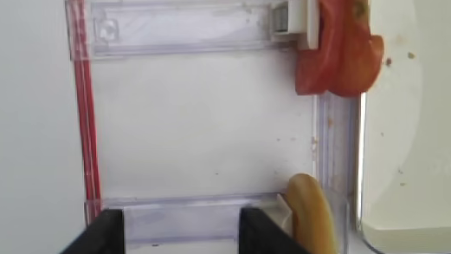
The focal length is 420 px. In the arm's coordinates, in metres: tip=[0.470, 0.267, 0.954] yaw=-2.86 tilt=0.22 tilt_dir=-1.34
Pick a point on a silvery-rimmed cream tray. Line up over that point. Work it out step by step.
Silvery-rimmed cream tray: pixel (412, 174)
Spot straight below the gripper: (174, 139)
Gap right in the picture ≈ 0.170 m
Gap up in the picture ≈ -0.026 m
Picture right, in the arm's axes = (cos(yaw), sin(yaw)) = (cos(-2.86), sin(-2.86)) = (-0.961, -0.278)
Picture up, in the arm's axes = (-sin(yaw), cos(yaw)) = (0.278, -0.961)
Move = gap right × picture right + gap up × picture up = 0.170 × (-0.961, -0.278) + (-0.026) × (0.278, -0.961) = (-0.171, -0.022) m
Goal = tip + move = (0.470, 0.267) + (-0.171, -0.022) = (0.299, 0.245) m
Distance to move = √((-0.171)² + (-0.022)²) = 0.172 m
Lined up to begin with (within 0.02 m)? 0.172 ≥ 0.02, so no
